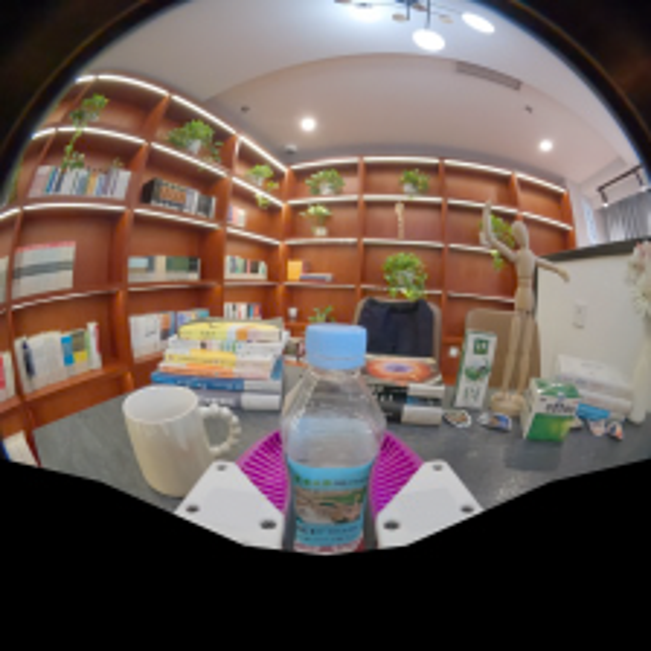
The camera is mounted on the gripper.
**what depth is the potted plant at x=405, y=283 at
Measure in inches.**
roughly 81.0 inches

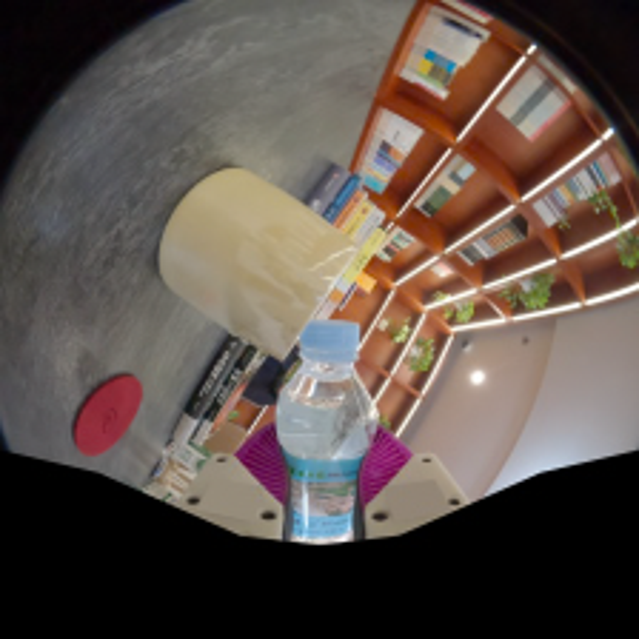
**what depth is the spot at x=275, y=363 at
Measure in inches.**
roughly 39.9 inches

